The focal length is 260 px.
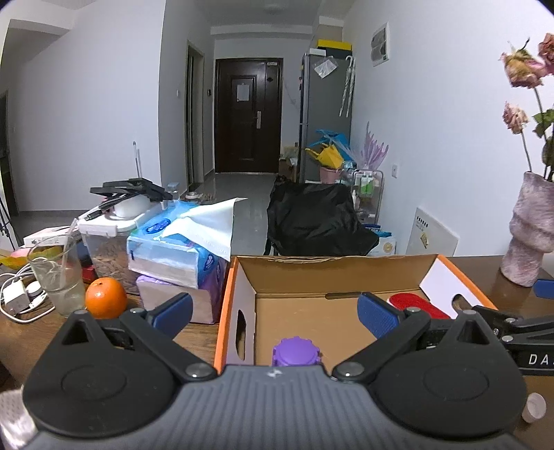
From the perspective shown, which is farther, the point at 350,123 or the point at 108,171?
the point at 350,123

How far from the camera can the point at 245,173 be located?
460.0 cm

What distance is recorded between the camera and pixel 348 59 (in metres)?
2.33

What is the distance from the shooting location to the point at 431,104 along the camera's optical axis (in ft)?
3.65

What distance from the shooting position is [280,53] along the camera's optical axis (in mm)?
3691

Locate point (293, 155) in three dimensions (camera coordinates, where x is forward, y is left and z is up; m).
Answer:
(4.155, -0.292, 1.240)

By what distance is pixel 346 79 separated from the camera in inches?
96.05

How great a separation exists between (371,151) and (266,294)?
6.723ft

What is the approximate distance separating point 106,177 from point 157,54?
1.40 meters

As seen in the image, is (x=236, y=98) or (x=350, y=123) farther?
(x=236, y=98)

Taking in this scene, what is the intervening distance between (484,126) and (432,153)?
0.44 m

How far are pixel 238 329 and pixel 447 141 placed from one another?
1.30 m

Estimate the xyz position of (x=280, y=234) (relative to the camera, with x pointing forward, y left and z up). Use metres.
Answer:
(1.343, -0.022, -0.017)

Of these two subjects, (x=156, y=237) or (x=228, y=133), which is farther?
(x=228, y=133)

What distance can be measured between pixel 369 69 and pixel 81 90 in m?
2.99

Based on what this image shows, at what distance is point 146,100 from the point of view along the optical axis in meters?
2.07

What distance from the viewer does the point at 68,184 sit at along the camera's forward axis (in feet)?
7.61

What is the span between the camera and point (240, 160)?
14.837ft

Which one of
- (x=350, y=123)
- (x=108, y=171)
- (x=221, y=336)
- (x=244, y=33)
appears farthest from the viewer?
(x=244, y=33)

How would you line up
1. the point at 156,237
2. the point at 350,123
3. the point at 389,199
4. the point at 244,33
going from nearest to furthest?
the point at 156,237 < the point at 389,199 < the point at 350,123 < the point at 244,33

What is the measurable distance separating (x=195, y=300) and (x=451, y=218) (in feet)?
3.93

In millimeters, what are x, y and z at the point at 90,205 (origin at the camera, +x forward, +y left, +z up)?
(2437, 2143, 294)

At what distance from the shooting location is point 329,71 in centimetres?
239.7
